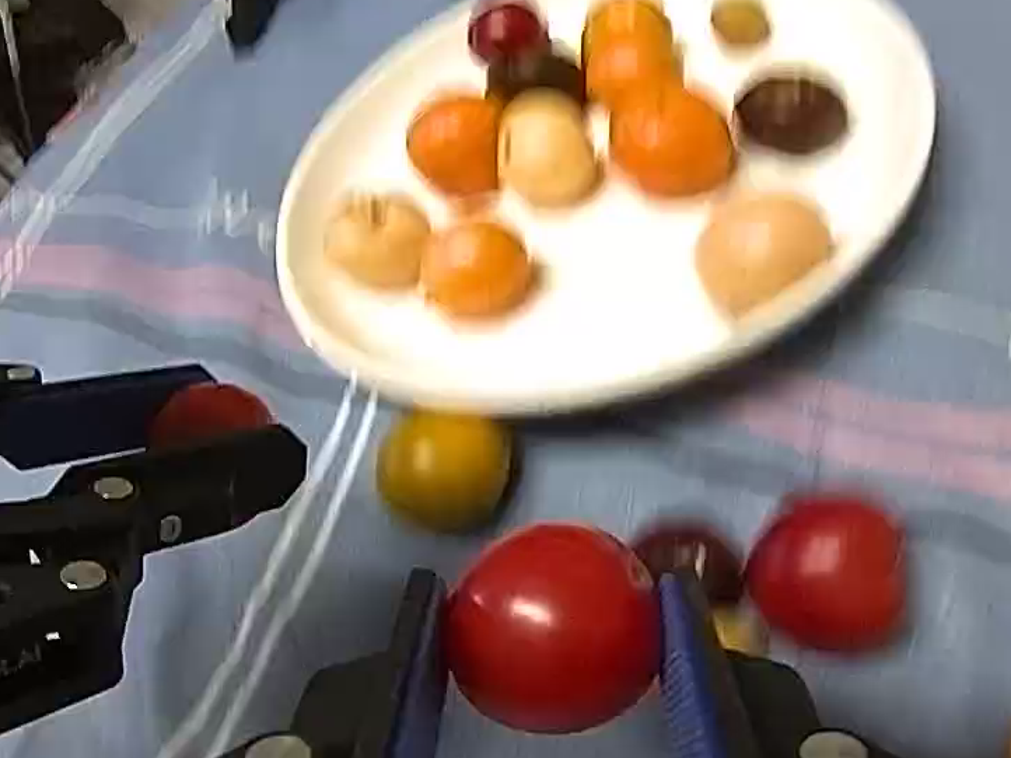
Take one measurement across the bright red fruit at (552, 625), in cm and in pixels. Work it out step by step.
True size ≈ 3.0 cm
Edges: (552, 521), (552, 733)
Size in the image = 733 − 521 = 212 px
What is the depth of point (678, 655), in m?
0.102
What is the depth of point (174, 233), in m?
0.407
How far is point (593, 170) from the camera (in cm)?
30.8
